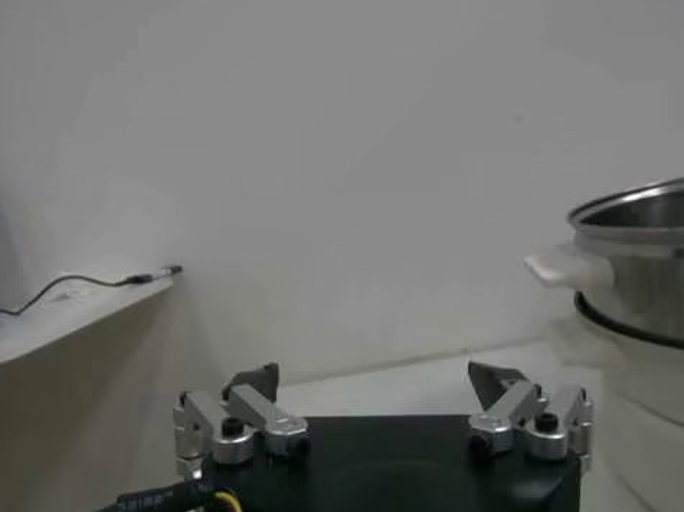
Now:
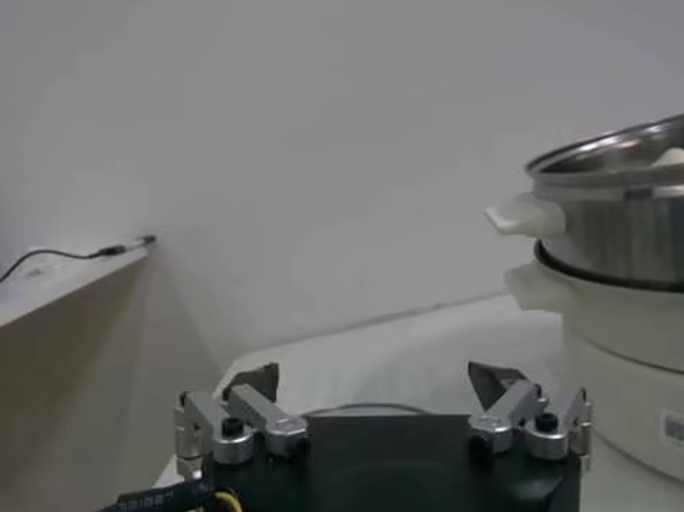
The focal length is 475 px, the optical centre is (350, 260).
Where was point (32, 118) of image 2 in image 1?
[72, 147]
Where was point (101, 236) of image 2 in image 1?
[129, 264]
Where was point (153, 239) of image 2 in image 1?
[179, 269]
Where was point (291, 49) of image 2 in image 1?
[327, 90]
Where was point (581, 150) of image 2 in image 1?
[625, 200]
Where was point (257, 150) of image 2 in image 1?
[287, 186]
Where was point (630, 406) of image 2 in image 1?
[680, 476]
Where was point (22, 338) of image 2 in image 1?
[43, 362]
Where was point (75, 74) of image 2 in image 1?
[117, 107]
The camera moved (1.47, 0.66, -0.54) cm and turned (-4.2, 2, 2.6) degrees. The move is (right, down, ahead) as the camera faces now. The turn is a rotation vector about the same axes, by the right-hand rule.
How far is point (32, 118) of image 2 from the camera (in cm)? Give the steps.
Same point in image 1: (72, 147)
Lens distortion: small
Without the rotation = (72, 147) rotated by (4.2, -2, -2.6) degrees = (38, 120)
Disparity in x = 38 - 32 = 6 px, too small to triangulate
Estimated depth ≈ 71.0 cm
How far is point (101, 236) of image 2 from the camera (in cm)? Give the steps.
Same point in image 1: (129, 264)
Lens distortion: small
Without the rotation = (129, 264) rotated by (4.2, -2, -2.6) degrees = (108, 240)
Disparity in x = 108 - 101 = 7 px, too small to triangulate
Estimated depth ≈ 75.0 cm
